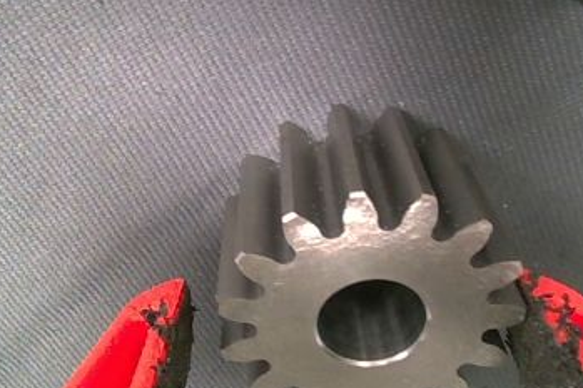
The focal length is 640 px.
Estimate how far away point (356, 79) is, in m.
0.096
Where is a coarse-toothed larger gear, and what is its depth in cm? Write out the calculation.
Position in the image: (391, 330)
Endpoints: (219, 274), (475, 255)
Apparent size = √((475 - 219)² + (274 - 255)²) = 257 px
Physical size ≈ 3.3 cm
Distance = focal length · physical size / apparent size = 640 · 3.3 / 257 = 8.2 cm
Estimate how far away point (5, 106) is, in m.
0.096
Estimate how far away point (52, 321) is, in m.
0.115
